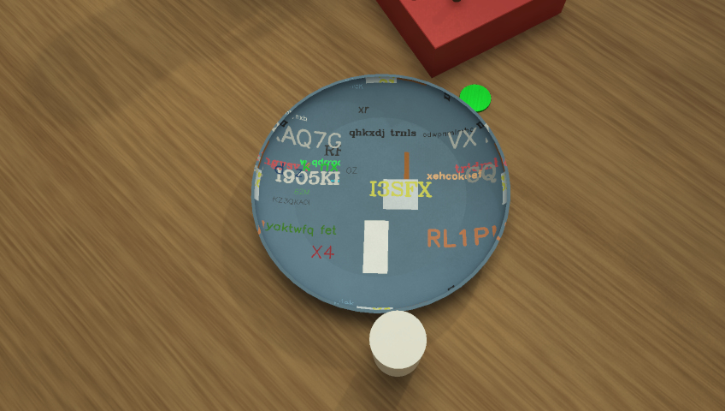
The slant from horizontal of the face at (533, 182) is 0°.
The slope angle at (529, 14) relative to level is 90°.
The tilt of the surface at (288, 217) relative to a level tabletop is 21°.
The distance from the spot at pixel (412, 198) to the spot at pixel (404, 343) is 4.5 inches.
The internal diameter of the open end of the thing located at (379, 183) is 6.5 inches.
